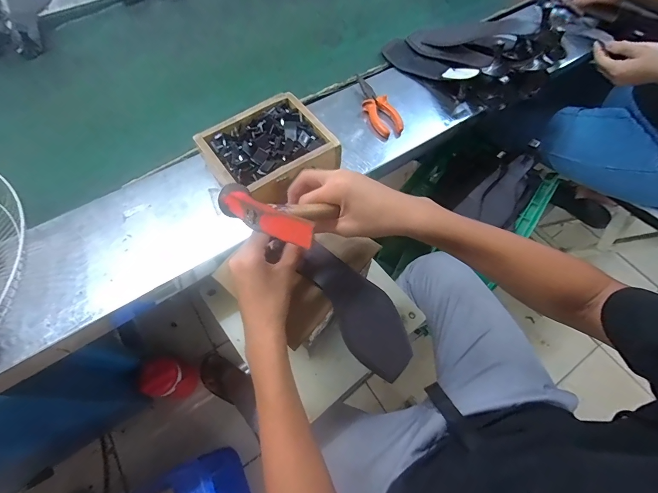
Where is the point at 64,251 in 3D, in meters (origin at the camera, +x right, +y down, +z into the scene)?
(-0.387, 0.007, 0.474)

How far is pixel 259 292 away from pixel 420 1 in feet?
2.912

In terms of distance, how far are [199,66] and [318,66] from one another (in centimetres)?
25.3

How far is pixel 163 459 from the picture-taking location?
1093 millimetres

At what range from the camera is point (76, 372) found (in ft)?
2.625

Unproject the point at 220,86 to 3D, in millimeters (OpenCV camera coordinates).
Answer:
(-229, -338, 683)

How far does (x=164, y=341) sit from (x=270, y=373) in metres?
0.994

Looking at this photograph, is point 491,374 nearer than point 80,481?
Yes

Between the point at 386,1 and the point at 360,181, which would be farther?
the point at 386,1

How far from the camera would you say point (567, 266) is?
0.352 metres

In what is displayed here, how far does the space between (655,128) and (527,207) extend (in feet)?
0.872

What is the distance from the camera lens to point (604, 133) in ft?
2.328

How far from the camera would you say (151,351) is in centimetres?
109.3

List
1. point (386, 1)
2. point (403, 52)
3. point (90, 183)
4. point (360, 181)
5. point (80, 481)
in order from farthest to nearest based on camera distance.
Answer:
point (80, 481), point (386, 1), point (403, 52), point (90, 183), point (360, 181)

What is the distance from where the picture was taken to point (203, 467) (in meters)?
0.823

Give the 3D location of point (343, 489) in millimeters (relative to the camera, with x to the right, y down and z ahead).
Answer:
(23, 367, 487)

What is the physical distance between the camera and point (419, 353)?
1.131 metres

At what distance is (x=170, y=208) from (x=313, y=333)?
30.7 centimetres

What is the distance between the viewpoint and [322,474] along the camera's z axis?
0.329m

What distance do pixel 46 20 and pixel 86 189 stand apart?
21.29 inches

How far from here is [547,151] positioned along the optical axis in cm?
76.3

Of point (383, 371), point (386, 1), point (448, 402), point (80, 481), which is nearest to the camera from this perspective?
point (383, 371)

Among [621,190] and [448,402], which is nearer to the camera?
[448,402]
